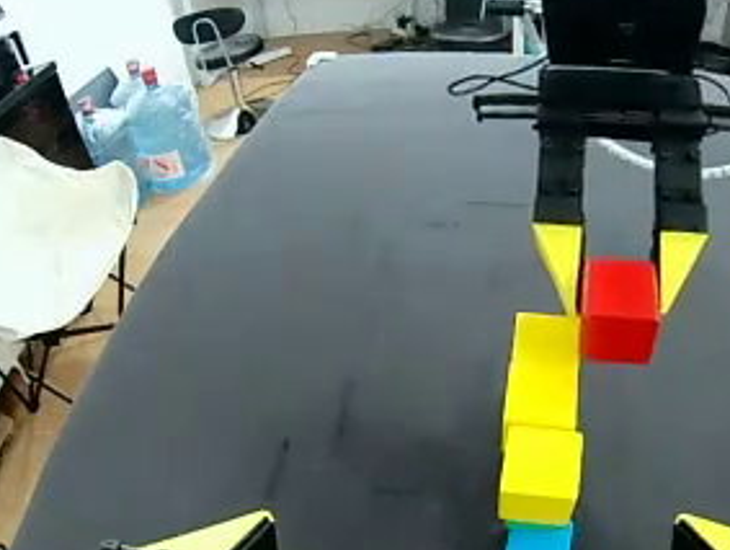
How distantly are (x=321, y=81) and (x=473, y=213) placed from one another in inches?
14.92

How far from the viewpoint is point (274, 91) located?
2.689 meters

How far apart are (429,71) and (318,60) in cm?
18.7

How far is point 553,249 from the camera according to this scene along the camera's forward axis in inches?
8.48

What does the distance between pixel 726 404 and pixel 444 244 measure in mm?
245

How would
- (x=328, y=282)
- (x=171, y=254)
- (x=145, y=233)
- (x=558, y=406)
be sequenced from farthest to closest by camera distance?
1. (x=145, y=233)
2. (x=171, y=254)
3. (x=328, y=282)
4. (x=558, y=406)

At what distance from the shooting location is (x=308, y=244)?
0.460 metres

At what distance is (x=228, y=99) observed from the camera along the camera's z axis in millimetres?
2737

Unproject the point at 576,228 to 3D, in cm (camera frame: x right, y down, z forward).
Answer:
(8.7, -2.0, 21.2)

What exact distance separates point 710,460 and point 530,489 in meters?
0.157

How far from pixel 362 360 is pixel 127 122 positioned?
6.225 feet

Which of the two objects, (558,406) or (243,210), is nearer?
(558,406)

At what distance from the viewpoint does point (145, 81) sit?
6.286 ft

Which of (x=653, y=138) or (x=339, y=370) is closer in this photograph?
(x=653, y=138)

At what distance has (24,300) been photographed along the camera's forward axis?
3.483ft

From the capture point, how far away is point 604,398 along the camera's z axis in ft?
0.997

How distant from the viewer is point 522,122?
1.880ft

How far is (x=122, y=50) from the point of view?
7.602 feet

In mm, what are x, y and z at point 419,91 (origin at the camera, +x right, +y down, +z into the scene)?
(61, -230, 652)

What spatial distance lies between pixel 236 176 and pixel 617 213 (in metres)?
0.382

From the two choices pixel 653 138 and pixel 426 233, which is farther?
pixel 426 233

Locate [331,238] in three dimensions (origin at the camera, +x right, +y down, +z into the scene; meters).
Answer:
(-0.029, -0.031, 0.460)

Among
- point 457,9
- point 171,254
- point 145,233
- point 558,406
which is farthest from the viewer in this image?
point 457,9
